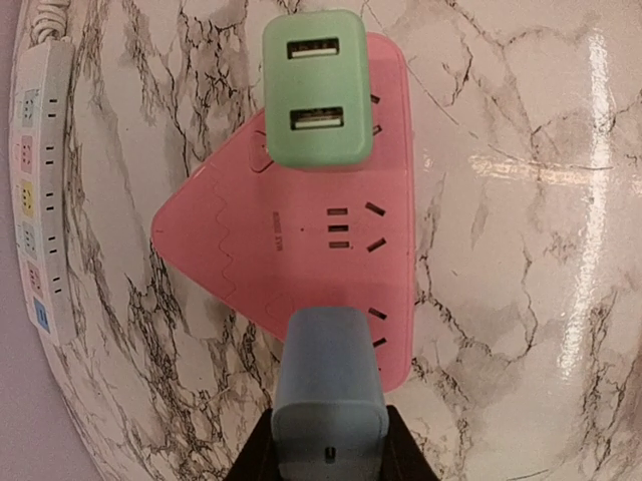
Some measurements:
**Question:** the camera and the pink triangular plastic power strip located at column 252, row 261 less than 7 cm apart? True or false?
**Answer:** false

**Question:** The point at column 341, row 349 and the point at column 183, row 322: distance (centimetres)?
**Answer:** 17.1 cm

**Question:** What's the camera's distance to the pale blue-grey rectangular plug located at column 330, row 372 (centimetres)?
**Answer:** 7.8 cm

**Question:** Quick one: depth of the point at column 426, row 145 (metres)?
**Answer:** 0.141 m

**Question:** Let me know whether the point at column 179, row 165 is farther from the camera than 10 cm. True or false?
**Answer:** true

